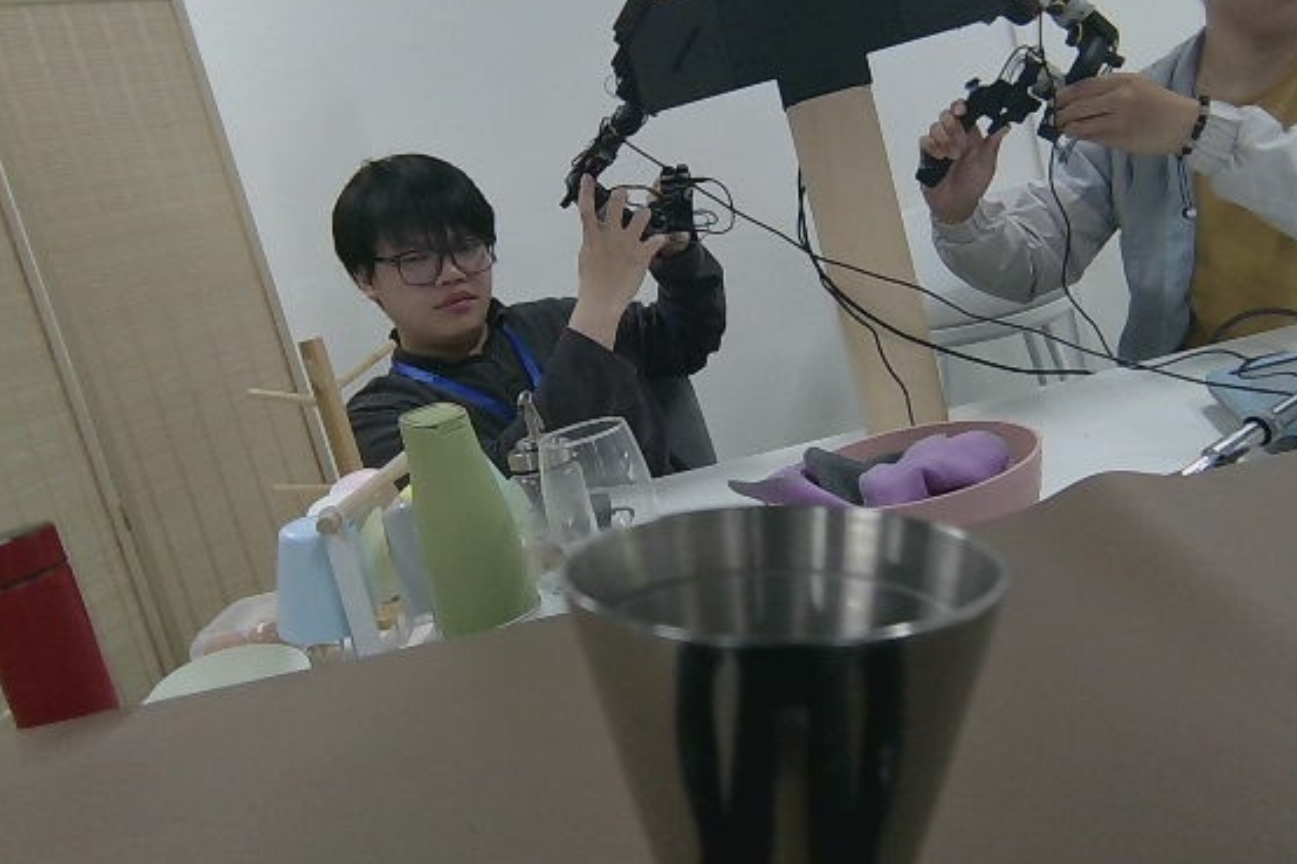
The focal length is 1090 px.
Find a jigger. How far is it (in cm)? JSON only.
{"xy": [785, 717], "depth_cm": 12.6}
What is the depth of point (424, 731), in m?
0.56
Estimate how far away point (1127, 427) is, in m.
1.07
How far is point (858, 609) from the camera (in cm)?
16.2
